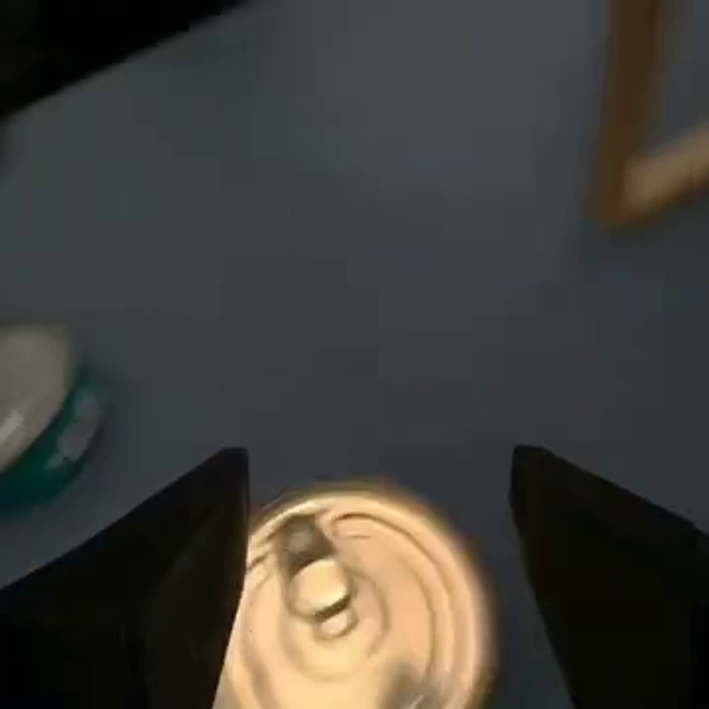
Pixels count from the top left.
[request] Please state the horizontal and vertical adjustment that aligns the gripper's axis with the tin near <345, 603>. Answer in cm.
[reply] The sideways and vertical offset from the gripper's axis to the tin near <345, 603> is 0.3 centimetres to the left and 7.2 centimetres down.
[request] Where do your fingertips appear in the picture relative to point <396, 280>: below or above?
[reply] In the picture, the fingertips are below point <396, 280>.
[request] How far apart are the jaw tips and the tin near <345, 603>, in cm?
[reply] The distance separating the tin near <345, 603> from the fingertips is 8.6 centimetres.
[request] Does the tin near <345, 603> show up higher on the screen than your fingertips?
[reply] No.
